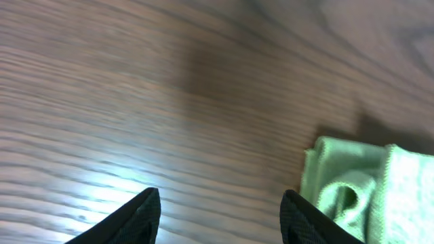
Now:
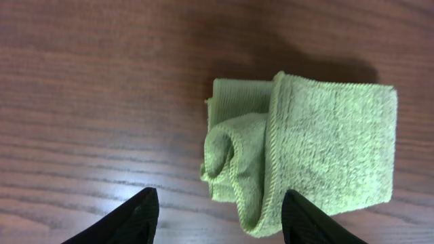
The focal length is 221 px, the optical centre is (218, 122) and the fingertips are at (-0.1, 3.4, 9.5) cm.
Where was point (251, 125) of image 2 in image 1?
[367, 182]
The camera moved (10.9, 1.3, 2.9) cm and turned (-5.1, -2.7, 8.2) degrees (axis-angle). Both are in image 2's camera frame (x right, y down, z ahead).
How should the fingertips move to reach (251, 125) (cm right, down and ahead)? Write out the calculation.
Same point in image 1: (367, 182)
Lens distortion: small
With the camera's turn undone = (367, 182) rotated by (5.1, 2.7, -8.2) degrees = (386, 140)
Shift in x = 386 - 251 = 135 px
Pixels from centre = 386 - 218 = 168 px
Depth = (focal length * move right - pixels from centre * move ahead) / shift = (221 * 10.9 - 168 * 2.9) / 135 = (2408.9 - 487.2) / 135 = 1921.7 / 135 = 14.2 cm
Right of the camera = (x - centre x) * depth / focal length = (251 - 218) * 14.2 / 221 = 2.1 cm
Down from the camera = (y - centre y) * depth / focal length = (125 - 122) * 14.2 / 221 = 0.2 cm
Offset = (right, down, depth) - fingertips = (2.1, 0.2, 14.2) - (-0.1, 3.4, 9.5) = (2.2, -3.2, 4.7) cm
Would closing now pinch that exact spot? no
